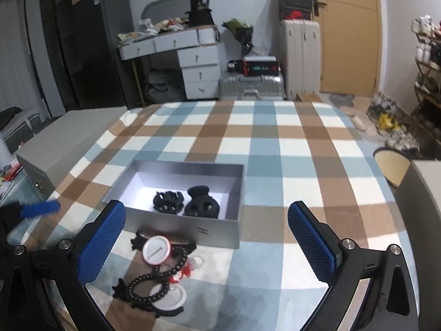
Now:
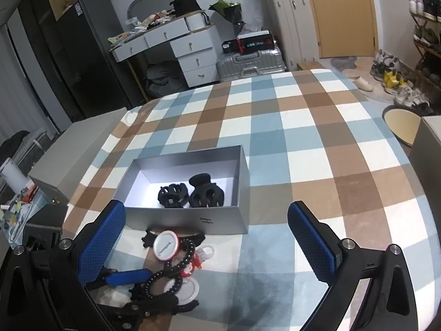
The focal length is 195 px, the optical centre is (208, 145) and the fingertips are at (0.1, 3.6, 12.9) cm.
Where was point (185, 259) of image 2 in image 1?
[177, 266]
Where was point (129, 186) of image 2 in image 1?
[124, 186]
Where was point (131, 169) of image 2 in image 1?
[129, 169]
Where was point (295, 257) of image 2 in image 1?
[282, 275]
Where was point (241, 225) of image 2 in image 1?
[235, 240]
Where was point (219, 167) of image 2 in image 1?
[216, 182]
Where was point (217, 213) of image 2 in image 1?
[214, 225]
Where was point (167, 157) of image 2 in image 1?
[166, 163]
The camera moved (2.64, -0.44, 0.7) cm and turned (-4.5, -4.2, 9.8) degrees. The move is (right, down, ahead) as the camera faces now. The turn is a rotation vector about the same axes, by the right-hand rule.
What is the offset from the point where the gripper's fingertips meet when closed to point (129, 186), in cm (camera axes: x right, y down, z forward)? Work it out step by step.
Same point in image 1: (124, 186)
Lens distortion: small
Without the rotation = (124, 186) rotated by (4.5, 4.2, -9.8) degrees = (148, 181)
Shift in x = 148 − 129 = 19 px
Pixels from centre = 148 − 208 = -60 px
Depth = (focal length × move right − pixels from centre × move ahead) / shift = (195 × 2.64 − (-60) × 0.7) / 19 = (514.8 − (-42)) / 19 = 556.8 / 19 = 29.3 cm
Right of the camera ≈ -12.7 cm
Down from the camera ≈ 6.7 cm
From the fingertips = (right, down, depth) − fingertips = (-12.7, 6.7, 29.3) − (0.1, 3.6, 12.9) = (-12.8, 3.1, 16.4) cm
Between the fingers? no
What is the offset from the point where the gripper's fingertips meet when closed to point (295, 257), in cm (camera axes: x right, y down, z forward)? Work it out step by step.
Same point in image 1: (282, 275)
Lens distortion: too large to triangulate
Depth by eye ≈ 17.2 cm
Right of the camera ≈ 9.6 cm
Down from the camera ≈ 12.3 cm
From the fingertips = (right, down, depth) − fingertips = (9.6, 12.3, 17.2) − (0.1, 3.6, 12.9) = (9.5, 8.7, 4.3) cm
Between the fingers? no
